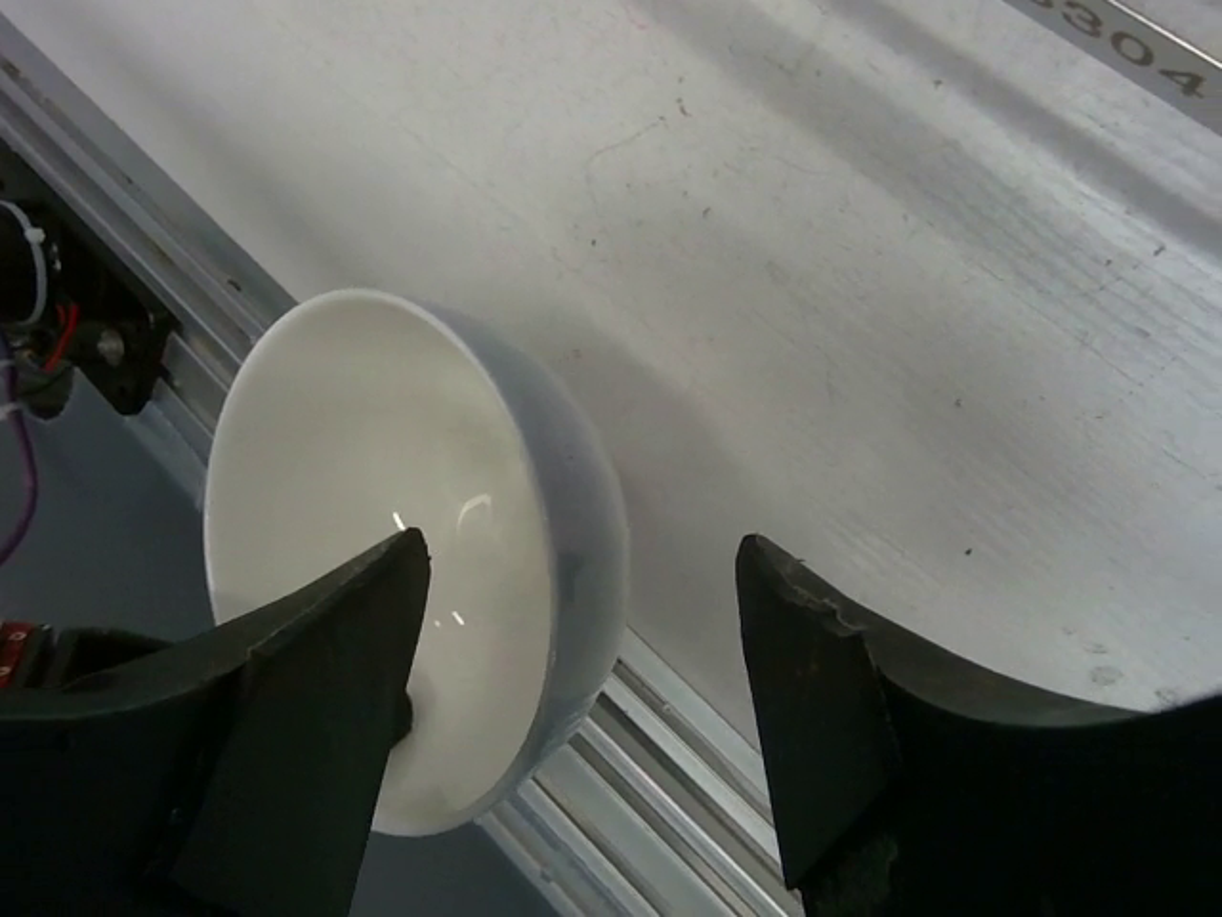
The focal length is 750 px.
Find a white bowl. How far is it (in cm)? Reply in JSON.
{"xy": [379, 415], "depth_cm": 20.1}
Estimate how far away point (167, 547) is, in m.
0.421
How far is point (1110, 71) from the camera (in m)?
0.182
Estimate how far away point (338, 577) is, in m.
0.115
